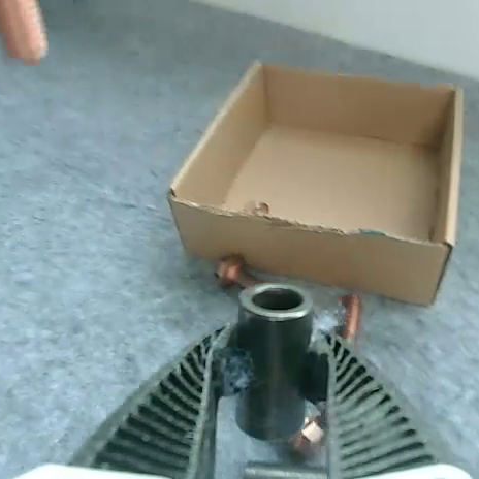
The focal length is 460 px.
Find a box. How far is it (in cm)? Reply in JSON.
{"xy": [351, 157], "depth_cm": 35.2}
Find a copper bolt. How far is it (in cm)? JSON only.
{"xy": [231, 273], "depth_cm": 26.4}
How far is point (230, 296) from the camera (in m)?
0.268
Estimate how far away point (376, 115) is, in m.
0.351
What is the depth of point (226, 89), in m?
0.429
